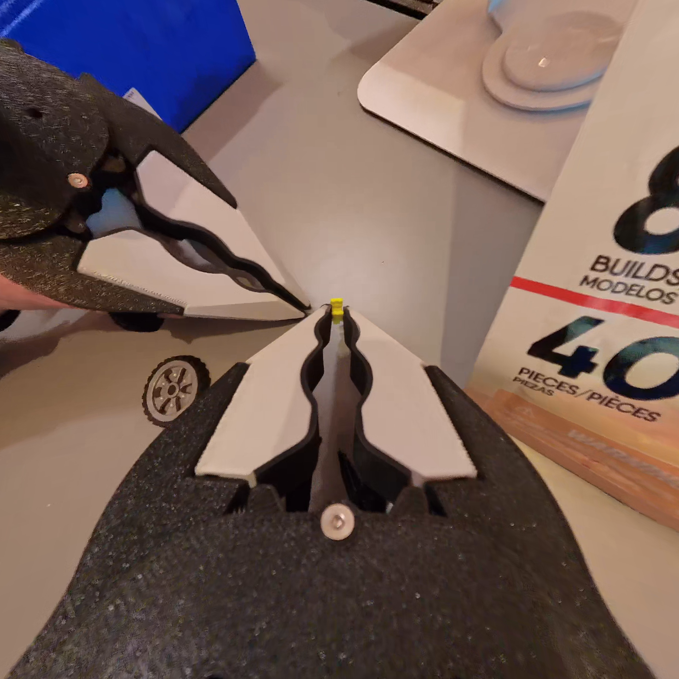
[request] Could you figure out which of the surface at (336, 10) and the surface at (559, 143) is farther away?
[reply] the surface at (336, 10)
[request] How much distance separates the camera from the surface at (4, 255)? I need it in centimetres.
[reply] 10.4cm
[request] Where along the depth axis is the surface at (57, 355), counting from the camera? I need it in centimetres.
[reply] 22.6cm
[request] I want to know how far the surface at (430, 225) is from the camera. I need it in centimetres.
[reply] 17.3cm
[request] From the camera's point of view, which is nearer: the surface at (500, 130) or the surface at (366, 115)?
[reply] the surface at (500, 130)
